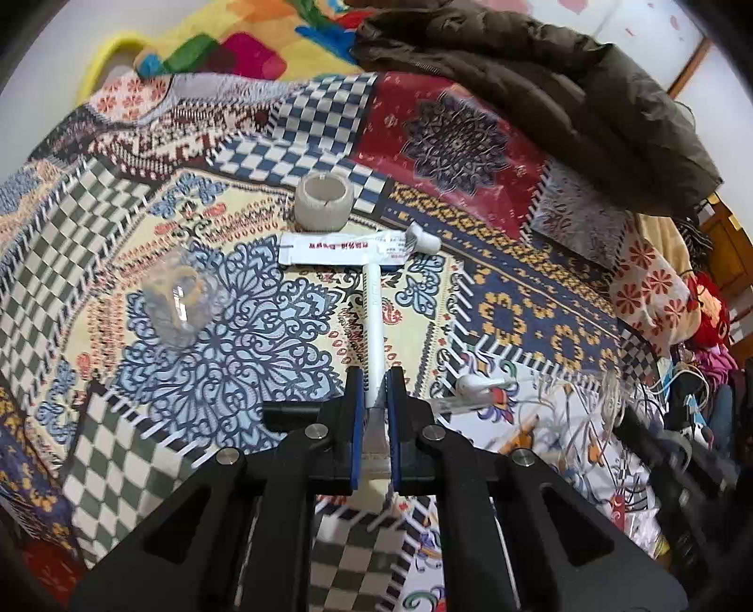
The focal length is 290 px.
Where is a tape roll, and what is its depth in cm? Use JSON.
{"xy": [324, 197], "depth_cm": 17.0}
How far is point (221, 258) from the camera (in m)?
0.153
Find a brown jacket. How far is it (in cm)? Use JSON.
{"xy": [541, 80], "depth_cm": 20.5}
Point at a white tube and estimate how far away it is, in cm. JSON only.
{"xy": [358, 247], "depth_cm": 17.4}
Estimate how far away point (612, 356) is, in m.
0.210
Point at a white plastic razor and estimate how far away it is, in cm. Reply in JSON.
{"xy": [374, 325], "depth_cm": 12.9}
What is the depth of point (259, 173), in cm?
19.5
